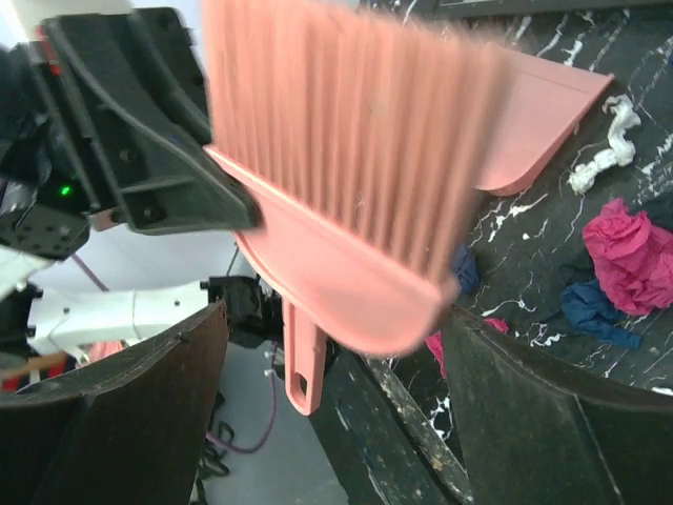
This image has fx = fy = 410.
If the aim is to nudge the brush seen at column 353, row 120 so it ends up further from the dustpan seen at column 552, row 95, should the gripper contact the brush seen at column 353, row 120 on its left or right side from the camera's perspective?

right

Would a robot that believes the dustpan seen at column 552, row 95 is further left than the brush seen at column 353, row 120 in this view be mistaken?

yes

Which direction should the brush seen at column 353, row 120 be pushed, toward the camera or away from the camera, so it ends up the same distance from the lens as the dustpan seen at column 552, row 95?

away from the camera

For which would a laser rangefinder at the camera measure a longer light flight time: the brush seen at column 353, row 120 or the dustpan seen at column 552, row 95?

the dustpan

